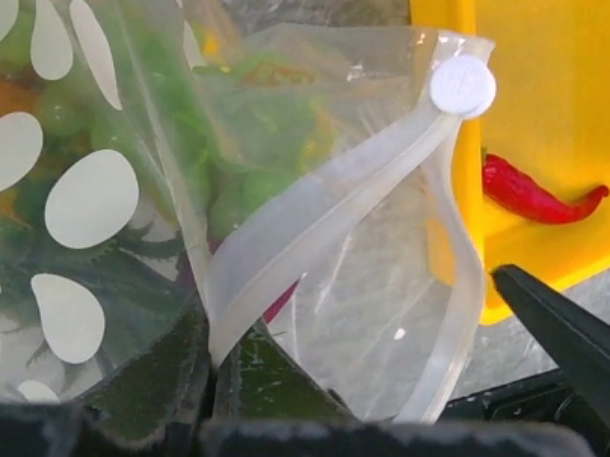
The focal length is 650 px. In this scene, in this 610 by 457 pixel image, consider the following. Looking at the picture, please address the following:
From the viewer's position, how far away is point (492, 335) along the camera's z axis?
551 millimetres

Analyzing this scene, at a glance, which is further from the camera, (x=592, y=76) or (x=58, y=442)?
(x=592, y=76)

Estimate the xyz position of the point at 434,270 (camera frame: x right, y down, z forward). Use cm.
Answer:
(9.5, 3.1, 49.5)

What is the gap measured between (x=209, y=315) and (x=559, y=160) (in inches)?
18.37

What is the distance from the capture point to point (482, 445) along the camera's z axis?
0.112ft

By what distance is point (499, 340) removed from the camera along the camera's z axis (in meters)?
0.56

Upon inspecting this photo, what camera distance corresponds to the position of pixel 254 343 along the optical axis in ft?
0.34

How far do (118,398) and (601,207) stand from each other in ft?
1.77

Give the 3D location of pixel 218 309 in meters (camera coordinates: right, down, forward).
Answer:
(-0.016, 0.015, 0.119)

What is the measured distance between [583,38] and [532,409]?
0.32 metres

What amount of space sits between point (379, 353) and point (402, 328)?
2.6 cm

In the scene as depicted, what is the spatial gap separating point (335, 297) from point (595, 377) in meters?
0.29

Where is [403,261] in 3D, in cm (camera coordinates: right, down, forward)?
(7.0, 2.4, 47.8)

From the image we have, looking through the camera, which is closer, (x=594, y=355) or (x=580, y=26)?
(x=594, y=355)

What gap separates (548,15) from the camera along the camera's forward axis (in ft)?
1.57

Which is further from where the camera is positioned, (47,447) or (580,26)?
(580,26)

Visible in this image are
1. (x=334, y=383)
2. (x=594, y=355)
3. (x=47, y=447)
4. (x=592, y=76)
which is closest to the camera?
(x=47, y=447)

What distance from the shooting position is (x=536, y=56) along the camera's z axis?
0.48 metres

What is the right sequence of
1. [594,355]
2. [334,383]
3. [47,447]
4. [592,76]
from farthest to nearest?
[592,76]
[334,383]
[594,355]
[47,447]

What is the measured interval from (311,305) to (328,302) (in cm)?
1.3

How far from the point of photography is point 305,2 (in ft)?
1.25

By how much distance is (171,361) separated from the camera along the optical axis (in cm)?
9.5

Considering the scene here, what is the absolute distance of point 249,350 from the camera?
0.330 ft
